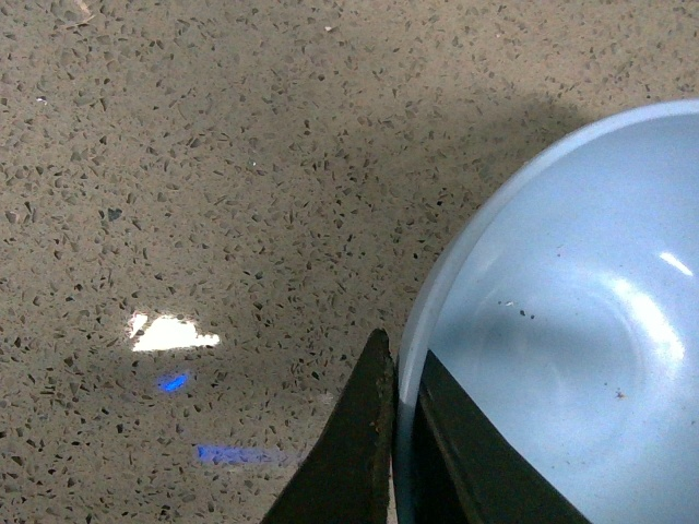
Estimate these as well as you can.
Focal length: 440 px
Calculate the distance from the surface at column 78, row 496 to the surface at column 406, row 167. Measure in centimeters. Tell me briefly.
14.3 centimetres
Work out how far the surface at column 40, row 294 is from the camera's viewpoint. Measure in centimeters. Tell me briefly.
Roughly 12.3 centimetres from the viewpoint.
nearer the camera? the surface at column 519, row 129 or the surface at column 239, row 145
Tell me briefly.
The surface at column 239, row 145, I think.
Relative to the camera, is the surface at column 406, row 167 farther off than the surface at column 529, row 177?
Yes.
